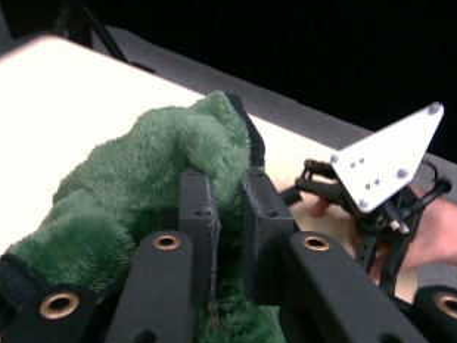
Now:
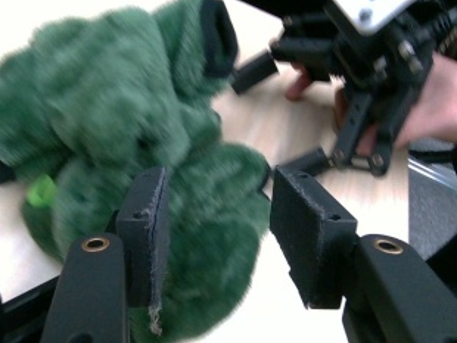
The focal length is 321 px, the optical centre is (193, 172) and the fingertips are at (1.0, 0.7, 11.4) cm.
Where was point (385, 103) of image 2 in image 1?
[385, 251]
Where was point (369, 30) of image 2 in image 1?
[366, 210]
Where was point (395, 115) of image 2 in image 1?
[394, 258]
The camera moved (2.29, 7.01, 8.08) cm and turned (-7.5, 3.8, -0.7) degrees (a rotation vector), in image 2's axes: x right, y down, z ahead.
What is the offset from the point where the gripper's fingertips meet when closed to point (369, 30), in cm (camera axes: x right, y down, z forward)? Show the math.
Same point in image 1: (366, 210)
Lens distortion: small
With the camera's turn undone = (366, 210) rotated by (7.5, -3.8, 0.7) degrees = (338, 169)
Shift in y = 169 − 30 = 139 px
Pixels from centre = 169 − 172 = -3 px
Depth = (focal length × move down − pixels from centre × move ahead) / shift = (321 × 7.01 − (-3) × 8.08) / 139 = (2250.21 − (-24.24)) / 139 = 2274.45 / 139 = 16.4 cm
Right of the camera = (x − centre x) × depth / focal length = (369 − 193) × 16.4 / 321 = 9.0 cm
Down from the camera = (y − centre y) × depth / focal length = (30 − 172) × 16.4 / 321 = -7.3 cm
From the fingertips = (right, down, depth) − fingertips = (9.0, -7.3, 16.4) − (1.0, 0.7, 11.4) = (8.0, -8.0, 5.0) cm
Between the fingers? no
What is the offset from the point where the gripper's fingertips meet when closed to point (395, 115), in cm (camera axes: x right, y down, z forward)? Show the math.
Same point in image 1: (394, 258)
Lens distortion: small
With the camera's turn undone = (394, 258) rotated by (7.5, -3.8, 0.7) degrees = (360, 214)
Shift in y = 214 − 115 = 99 px
Pixels from centre = 214 − 172 = 42 px
Depth = (focal length × move down − pixels from centre × move ahead) / shift = (321 × 7.01 − 42 × 8.08) / 99 = (2250.21 − 339.36) / 99 = 1910.85 / 99 = 19.3 cm
Right of the camera ≈ 12.3 cm
Down from the camera ≈ -3.5 cm
From the fingertips = (right, down, depth) − fingertips = (12.3, -3.5, 19.3) − (1.0, 0.7, 11.4) = (11.3, -4.2, 7.9) cm
Between the fingers? no
